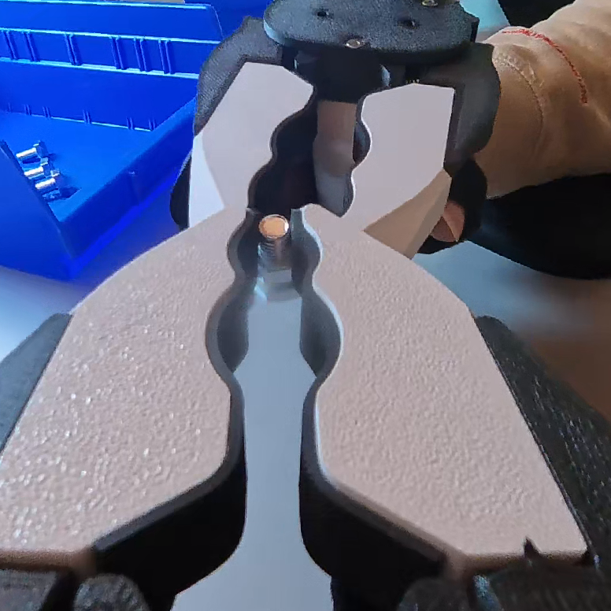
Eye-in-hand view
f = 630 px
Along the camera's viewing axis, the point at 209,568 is 3.1 in out.
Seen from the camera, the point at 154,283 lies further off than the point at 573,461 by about 0.9 in.
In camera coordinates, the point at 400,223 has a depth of 6.3 in.
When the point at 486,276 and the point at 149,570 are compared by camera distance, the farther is the point at 486,276.
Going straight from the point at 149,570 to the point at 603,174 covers 14.4 in.
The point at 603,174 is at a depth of 14.4 in.
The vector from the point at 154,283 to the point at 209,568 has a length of 1.7 in.
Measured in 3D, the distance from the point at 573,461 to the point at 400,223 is 3.6 in.
